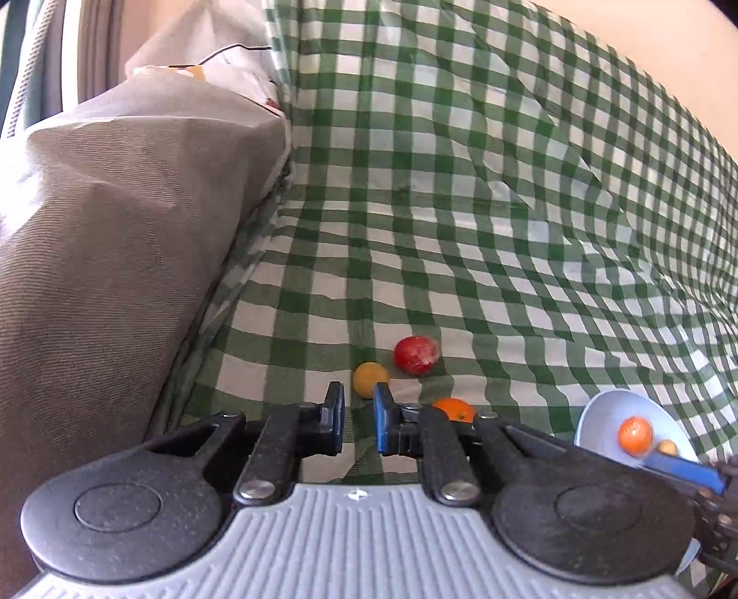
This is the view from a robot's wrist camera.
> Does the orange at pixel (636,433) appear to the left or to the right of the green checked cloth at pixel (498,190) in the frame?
Right.
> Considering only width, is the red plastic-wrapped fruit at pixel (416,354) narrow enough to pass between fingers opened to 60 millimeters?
Yes.
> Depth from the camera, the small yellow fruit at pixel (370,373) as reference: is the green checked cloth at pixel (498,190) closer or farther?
Farther.
